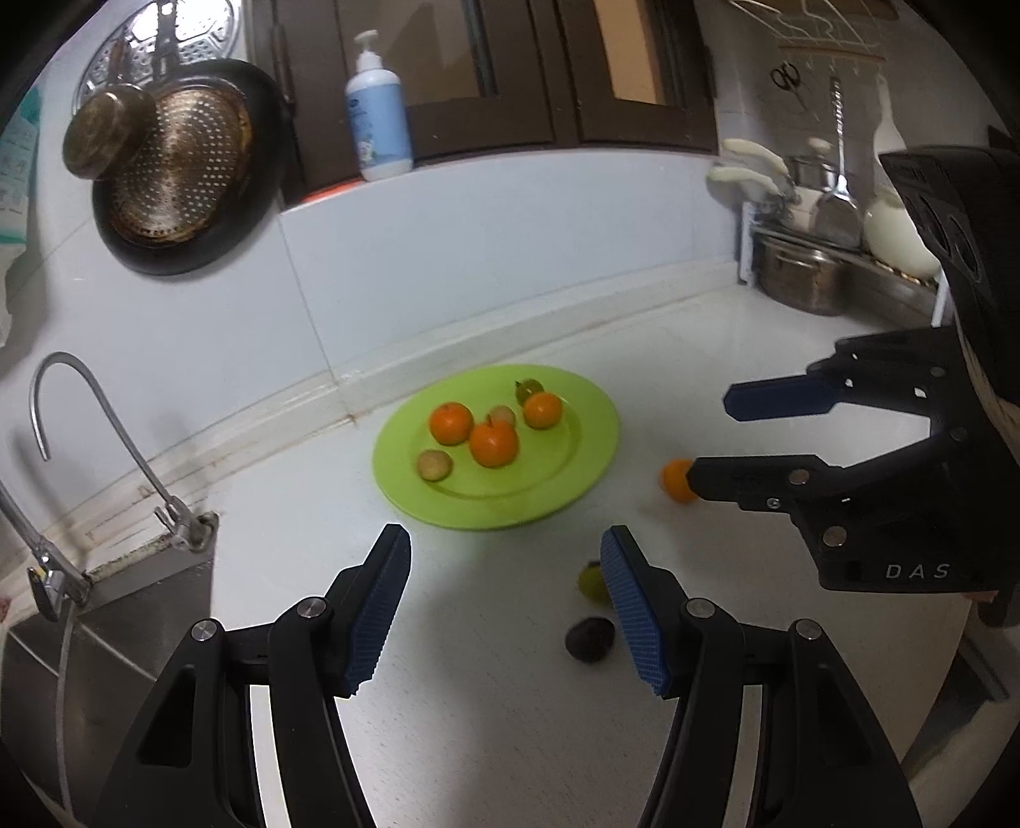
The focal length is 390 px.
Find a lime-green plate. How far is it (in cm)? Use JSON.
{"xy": [561, 461], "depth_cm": 31.9}
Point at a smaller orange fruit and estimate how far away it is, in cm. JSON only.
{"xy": [543, 409], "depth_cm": 34.4}
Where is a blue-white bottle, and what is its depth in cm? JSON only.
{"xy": [377, 113], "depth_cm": 28.5}
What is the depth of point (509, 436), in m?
0.32
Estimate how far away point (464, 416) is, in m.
0.35
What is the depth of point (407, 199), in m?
0.35
